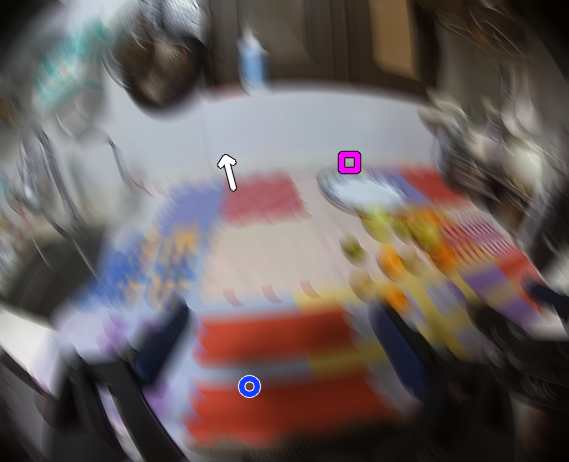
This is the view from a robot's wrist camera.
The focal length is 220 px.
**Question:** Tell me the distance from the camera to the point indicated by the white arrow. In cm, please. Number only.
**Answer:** 53.9

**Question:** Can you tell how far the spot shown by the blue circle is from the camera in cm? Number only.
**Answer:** 18.2

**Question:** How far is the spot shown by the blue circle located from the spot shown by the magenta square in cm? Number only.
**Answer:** 57.6

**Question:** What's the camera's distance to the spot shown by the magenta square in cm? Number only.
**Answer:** 56.9

